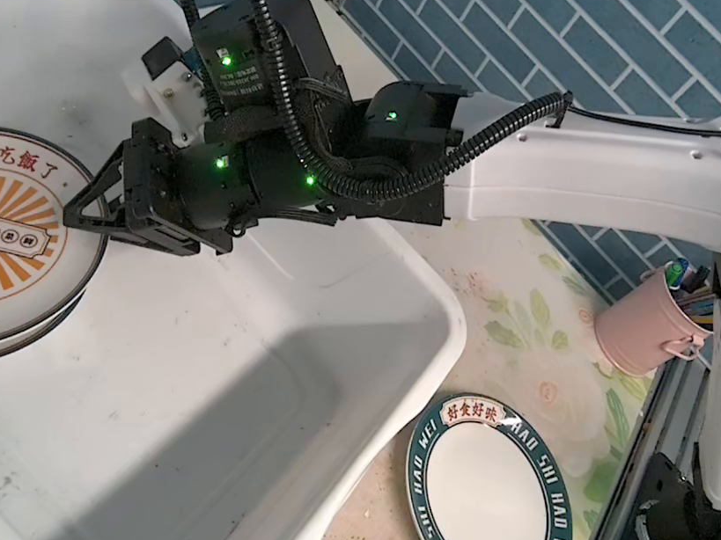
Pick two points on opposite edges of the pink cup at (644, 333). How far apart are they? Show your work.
Real size ≈ 10.7 cm
Opposite edges: (609, 360), (679, 308)
Apparent size = √((679 - 609)² + (360 - 308)²) = 87 px
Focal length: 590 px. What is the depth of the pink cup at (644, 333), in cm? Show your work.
Distance = focal length × real size / apparent size = 590 × 10.7 / 87 = 72.6 cm
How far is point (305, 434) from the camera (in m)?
0.495
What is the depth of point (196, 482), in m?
0.434
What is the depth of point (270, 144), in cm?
36.3
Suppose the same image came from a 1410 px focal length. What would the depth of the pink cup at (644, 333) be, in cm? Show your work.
Distance = focal length × real size / apparent size = 1410 × 10.7 / 87 = 173.4 cm
